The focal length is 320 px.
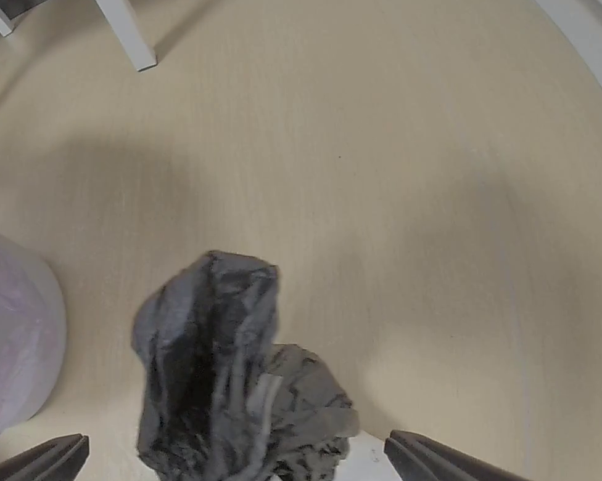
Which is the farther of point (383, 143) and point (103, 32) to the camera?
point (103, 32)

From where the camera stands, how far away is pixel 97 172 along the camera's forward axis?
0.934ft

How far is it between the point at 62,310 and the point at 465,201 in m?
0.36

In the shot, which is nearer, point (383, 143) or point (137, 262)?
point (137, 262)

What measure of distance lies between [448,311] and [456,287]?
0.02 meters

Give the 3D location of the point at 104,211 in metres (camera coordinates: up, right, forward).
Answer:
(0.032, -0.184, 0.268)

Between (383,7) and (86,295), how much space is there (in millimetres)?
477

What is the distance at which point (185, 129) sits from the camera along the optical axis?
299mm

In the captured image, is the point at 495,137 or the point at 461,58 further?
the point at 461,58

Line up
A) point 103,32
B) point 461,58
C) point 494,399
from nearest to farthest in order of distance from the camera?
point 494,399 < point 461,58 < point 103,32

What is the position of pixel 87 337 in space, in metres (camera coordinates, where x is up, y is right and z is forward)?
(-0.081, -0.180, 0.223)

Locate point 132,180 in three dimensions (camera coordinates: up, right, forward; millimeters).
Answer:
(62, -159, 279)

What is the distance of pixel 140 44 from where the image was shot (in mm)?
306

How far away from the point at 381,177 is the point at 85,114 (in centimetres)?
33.8

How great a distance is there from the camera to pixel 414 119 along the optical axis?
0.978ft

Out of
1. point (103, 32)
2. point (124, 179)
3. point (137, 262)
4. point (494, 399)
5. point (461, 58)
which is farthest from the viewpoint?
point (103, 32)

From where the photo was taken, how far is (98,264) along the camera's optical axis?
0.25 meters

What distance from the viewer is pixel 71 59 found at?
365mm

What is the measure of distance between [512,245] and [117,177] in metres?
0.36

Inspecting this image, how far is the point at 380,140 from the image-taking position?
289mm

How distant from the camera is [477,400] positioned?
8.30 inches

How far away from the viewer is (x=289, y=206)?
0.27m

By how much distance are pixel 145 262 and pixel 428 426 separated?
258 mm
